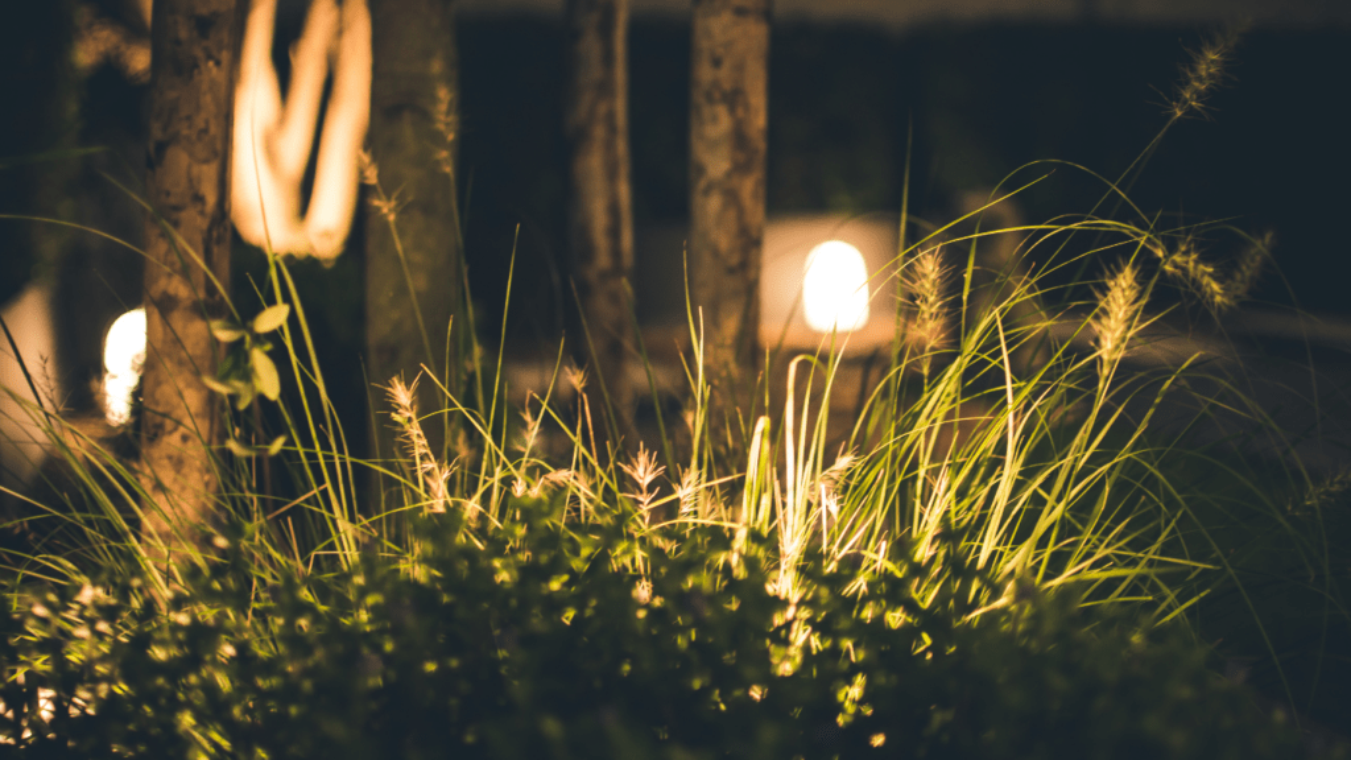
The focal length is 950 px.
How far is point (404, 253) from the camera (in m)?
1.568
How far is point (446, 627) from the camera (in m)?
0.894
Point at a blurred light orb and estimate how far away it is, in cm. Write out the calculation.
Position in the image: (123, 364)
Endpoints: (114, 424), (132, 309)
Size in pixels = √((132 − 114)² + (424 − 309)²) = 116 px
Actual size ≈ 26.0 cm
Depth = focal length × actual size ÷ size in pixels = 950 × 26.0 ÷ 116 = 212.9 cm
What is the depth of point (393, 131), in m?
1.555
